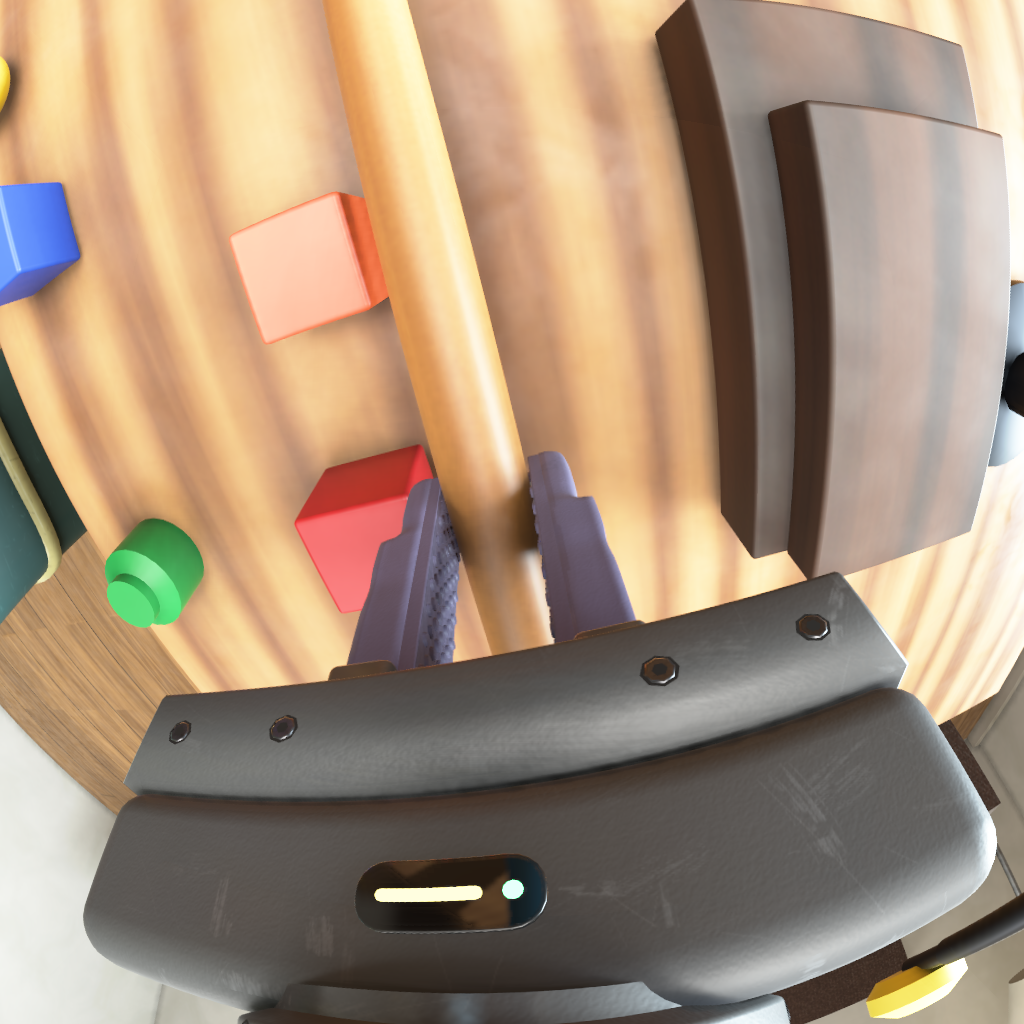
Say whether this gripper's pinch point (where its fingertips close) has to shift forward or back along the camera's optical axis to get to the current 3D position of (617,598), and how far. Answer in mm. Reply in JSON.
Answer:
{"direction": "back", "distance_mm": 64}

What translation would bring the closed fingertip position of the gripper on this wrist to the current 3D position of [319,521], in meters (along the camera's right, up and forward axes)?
(-0.060, -0.008, 0.015)

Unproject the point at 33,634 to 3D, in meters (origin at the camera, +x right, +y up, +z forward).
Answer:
(-1.816, -0.465, 1.319)

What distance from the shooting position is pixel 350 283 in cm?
13.4

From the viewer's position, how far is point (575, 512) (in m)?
0.114

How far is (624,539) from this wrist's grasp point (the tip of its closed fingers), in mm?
98

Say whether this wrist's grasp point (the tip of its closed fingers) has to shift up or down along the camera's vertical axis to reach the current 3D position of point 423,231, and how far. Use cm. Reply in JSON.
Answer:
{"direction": "up", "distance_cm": 6.1}

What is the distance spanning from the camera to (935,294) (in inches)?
4.37

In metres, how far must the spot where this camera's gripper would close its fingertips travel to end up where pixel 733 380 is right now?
0.095

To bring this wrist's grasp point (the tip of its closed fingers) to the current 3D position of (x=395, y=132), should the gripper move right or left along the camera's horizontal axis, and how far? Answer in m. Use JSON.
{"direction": "left", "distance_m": 0.022}

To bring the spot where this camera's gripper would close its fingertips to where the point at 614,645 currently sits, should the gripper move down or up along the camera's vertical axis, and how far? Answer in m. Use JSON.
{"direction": "down", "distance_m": 0.022}

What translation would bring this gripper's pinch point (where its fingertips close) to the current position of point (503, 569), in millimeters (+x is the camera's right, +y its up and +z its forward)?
(3, -20, -17)

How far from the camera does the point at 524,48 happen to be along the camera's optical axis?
0.414 ft

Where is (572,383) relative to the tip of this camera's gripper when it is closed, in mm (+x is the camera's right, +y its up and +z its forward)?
(29, 44, 40)

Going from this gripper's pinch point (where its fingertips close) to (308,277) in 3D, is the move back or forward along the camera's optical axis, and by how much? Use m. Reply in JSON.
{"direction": "back", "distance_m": 0.020}

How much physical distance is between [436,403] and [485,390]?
0.040ft

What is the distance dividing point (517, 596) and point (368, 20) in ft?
0.536

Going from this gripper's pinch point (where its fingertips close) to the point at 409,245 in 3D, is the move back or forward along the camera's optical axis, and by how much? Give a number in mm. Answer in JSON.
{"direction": "back", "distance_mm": 44}

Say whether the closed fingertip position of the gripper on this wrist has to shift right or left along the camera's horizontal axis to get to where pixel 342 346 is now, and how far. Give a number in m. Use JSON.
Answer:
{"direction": "left", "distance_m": 0.058}
